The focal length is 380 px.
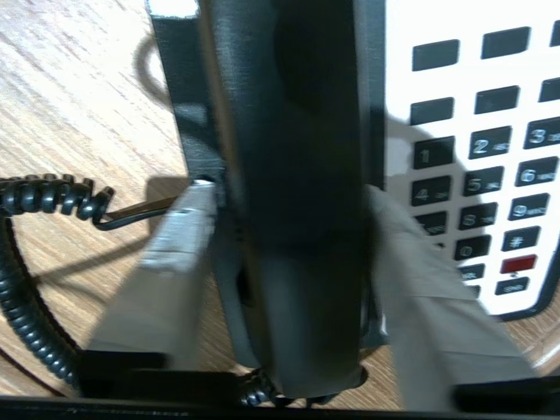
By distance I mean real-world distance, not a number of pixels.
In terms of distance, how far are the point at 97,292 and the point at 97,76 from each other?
115 millimetres

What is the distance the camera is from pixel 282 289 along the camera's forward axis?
0.12 m

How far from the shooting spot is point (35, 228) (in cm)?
18.2

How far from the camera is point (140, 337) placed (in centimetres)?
7.9

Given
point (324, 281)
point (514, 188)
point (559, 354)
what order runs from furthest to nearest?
point (559, 354) → point (514, 188) → point (324, 281)

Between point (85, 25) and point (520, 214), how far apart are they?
0.652ft

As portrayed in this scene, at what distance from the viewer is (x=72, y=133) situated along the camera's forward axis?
0.17 m

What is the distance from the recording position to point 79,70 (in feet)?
0.52

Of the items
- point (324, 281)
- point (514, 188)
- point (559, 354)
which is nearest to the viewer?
point (324, 281)

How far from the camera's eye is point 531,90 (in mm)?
145

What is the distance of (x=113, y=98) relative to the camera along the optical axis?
0.16 m

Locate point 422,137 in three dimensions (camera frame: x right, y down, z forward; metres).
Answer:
(0.053, -0.027, 0.148)

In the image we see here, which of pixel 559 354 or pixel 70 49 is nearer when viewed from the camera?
pixel 70 49

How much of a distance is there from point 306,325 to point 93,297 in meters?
0.13

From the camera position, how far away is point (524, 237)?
0.18 metres

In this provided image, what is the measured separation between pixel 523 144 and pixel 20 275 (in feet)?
0.77

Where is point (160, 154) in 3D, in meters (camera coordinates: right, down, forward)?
(-0.056, -0.026, 0.174)

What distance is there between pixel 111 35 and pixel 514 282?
0.696 ft

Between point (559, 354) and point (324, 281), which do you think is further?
point (559, 354)

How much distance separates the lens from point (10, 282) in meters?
0.18

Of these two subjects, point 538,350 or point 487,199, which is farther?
point 538,350

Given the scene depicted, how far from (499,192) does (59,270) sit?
0.21 metres

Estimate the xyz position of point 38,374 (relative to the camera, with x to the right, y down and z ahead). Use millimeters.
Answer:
(-143, 97, 213)
